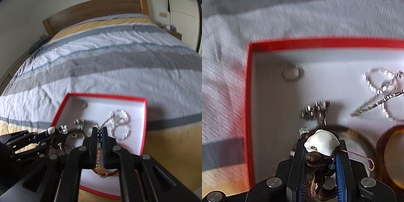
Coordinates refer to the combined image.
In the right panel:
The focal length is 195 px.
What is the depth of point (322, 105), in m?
0.18
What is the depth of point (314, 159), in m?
0.10
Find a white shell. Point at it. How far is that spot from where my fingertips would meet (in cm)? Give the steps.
Where the fingertips would meet: at (320, 145), depth ≈ 13.1 cm
White shell: at (322, 141), depth ≈ 9.9 cm
Forward = object depth − fingertip depth = 9.9 − 13.1 = -3.2 cm
Right of the fingertips ≈ 0.1 cm
Down from the fingertips ≈ -1.1 cm
Distance = √(forward² + right² + down²) = √((-3.2)² + 0.1² + (-1.1)²) = 3.4 cm
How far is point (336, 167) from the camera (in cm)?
9.5
